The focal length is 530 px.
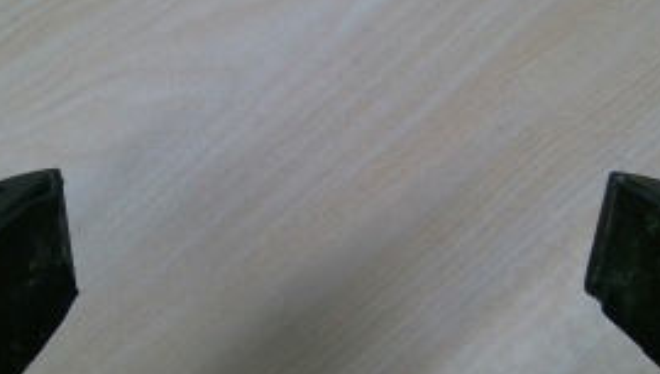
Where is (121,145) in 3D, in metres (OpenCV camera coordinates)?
(-0.064, -0.013, 0.157)

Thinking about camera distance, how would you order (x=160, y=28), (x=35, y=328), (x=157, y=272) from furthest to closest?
(x=160, y=28), (x=157, y=272), (x=35, y=328)

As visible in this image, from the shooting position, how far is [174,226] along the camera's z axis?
0.498 feet

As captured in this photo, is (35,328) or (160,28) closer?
(35,328)

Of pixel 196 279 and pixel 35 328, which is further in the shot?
pixel 196 279

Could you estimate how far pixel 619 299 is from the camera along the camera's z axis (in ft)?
0.299

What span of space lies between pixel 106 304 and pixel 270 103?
76mm

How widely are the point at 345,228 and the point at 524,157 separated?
5.9cm

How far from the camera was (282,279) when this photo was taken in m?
0.150

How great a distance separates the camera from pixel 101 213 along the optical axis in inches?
5.95

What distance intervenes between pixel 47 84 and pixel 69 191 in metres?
0.037

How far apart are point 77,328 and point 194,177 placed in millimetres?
54

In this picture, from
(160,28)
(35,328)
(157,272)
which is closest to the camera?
(35,328)

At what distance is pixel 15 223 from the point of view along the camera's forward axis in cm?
7.3

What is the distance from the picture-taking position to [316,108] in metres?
0.165

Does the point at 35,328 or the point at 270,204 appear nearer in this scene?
the point at 35,328

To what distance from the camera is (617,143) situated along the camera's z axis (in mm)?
169

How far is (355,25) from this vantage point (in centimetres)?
17.3

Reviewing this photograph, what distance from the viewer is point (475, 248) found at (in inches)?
6.18

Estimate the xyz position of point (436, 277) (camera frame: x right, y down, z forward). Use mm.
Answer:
(30, 26, 154)

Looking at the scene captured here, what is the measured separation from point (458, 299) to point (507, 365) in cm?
2.2

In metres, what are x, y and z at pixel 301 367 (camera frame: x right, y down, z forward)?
(-0.008, 0.049, 0.145)

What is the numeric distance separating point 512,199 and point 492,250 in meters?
0.017
